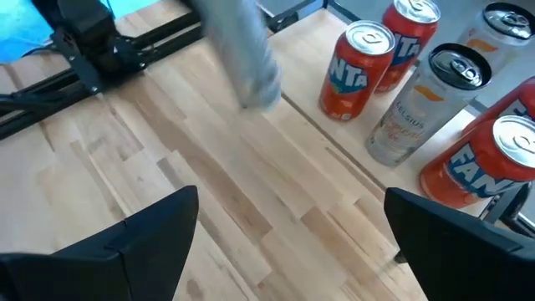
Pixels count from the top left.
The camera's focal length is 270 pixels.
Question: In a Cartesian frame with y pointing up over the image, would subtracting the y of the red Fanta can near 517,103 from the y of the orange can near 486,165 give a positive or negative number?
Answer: negative

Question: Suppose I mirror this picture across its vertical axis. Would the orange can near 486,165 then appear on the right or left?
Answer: left

